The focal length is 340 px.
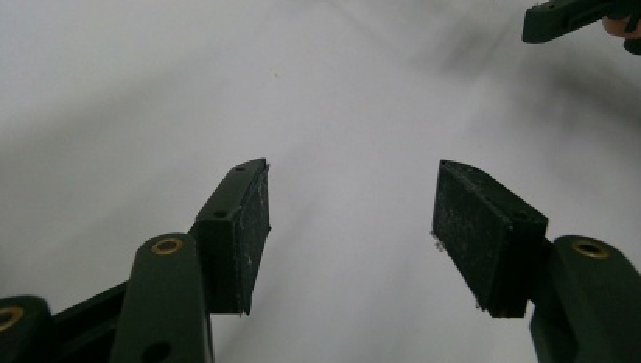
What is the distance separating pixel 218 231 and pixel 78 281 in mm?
94

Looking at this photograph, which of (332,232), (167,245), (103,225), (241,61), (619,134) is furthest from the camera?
(619,134)

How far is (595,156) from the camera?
0.260 metres

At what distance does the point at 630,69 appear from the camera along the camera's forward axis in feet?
1.116

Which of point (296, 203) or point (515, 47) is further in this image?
point (515, 47)

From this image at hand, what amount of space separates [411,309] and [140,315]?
138 mm

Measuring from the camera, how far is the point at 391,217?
0.182m

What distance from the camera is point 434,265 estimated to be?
0.176 meters

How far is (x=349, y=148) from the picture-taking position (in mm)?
194

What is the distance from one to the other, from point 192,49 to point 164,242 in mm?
158

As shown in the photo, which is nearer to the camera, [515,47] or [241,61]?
[241,61]

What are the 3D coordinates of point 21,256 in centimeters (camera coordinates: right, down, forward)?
(-11.2, 2.8, 12.5)

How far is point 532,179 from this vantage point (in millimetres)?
228

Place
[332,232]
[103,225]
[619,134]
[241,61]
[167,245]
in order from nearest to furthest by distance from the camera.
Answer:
[167,245] < [103,225] < [332,232] < [241,61] < [619,134]

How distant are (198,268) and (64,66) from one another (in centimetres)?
16.4

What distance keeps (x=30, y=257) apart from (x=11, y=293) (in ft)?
0.043

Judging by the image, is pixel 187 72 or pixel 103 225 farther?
pixel 187 72

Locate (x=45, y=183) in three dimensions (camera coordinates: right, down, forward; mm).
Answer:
(-115, 1, 139)

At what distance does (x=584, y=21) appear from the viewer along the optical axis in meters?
0.194

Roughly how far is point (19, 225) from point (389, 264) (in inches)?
6.23

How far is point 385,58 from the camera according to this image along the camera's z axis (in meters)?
0.239

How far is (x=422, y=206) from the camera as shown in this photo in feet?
0.627

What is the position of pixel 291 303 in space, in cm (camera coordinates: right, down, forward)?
(-1.3, 5.3, 14.7)
